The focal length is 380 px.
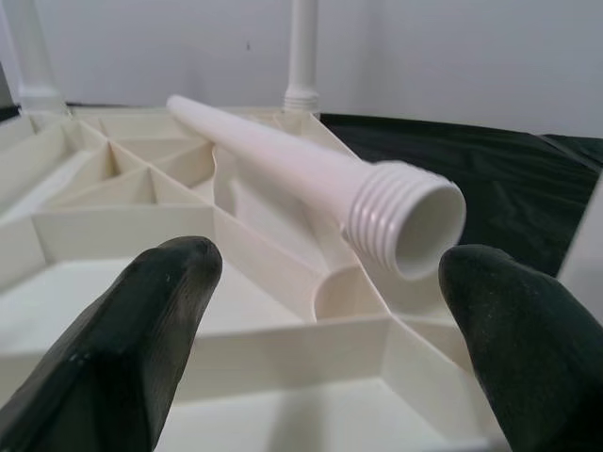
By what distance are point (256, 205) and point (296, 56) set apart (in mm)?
296

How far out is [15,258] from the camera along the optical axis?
0.741 ft

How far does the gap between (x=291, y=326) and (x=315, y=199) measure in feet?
0.280

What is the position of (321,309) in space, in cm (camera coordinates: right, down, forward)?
(1.1, 4.4, 18.6)

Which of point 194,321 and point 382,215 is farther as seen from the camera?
point 382,215

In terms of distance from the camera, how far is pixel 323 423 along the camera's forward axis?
5.94 inches

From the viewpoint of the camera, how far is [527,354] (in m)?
0.067

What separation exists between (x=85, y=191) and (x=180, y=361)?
0.222 meters

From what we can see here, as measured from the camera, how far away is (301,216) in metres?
0.304

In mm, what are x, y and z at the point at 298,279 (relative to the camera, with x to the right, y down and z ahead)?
(-1, 30, 197)

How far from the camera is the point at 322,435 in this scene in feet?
0.479

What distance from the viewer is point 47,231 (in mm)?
236

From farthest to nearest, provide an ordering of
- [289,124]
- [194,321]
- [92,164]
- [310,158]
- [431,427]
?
[289,124], [92,164], [310,158], [431,427], [194,321]

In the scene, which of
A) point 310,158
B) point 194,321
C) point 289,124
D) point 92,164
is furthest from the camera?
point 289,124

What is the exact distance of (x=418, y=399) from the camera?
0.152 m

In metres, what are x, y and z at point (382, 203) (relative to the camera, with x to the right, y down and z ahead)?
(0.036, -0.007, 0.161)

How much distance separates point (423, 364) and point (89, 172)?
29.9 centimetres

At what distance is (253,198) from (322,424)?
0.722ft

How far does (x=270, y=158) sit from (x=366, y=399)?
0.160 metres

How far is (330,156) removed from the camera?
0.217 meters

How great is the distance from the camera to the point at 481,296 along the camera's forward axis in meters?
0.081

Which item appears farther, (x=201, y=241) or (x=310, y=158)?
(x=310, y=158)

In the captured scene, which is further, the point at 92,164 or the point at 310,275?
the point at 92,164
